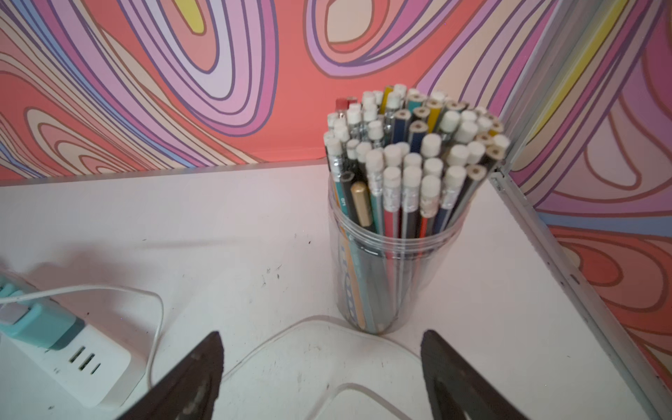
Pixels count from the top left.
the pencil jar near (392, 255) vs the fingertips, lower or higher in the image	higher
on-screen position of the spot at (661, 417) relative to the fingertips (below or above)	below
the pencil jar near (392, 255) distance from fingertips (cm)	6
